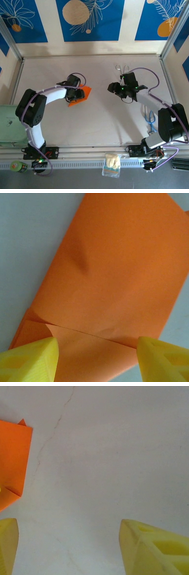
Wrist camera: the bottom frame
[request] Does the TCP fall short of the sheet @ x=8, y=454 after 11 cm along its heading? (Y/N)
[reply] Y
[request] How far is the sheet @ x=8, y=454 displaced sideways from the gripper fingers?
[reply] Left by 0.090 m
